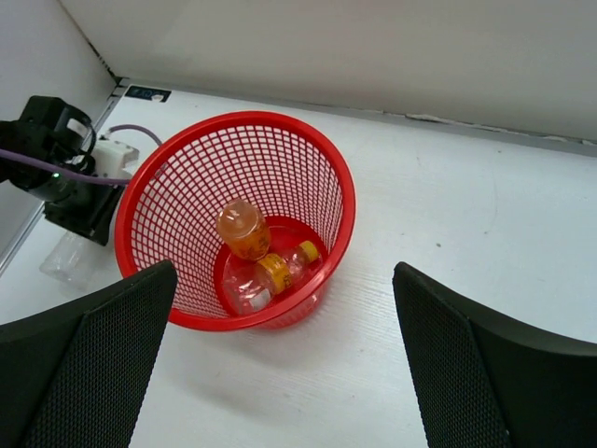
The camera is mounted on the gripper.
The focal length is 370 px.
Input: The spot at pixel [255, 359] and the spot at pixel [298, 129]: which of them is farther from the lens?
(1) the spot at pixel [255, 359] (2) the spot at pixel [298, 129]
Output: 1
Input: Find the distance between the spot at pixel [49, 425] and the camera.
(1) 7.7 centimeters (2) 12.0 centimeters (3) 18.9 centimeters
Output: 1
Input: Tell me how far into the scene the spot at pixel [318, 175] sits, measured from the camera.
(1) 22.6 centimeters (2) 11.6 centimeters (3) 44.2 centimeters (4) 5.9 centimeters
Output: 3
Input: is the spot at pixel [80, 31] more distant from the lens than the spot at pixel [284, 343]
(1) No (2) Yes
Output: 2
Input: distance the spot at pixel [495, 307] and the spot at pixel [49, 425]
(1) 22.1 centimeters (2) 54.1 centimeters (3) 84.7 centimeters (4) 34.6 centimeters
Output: 2
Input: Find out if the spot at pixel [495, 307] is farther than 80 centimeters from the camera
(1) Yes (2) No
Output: 2
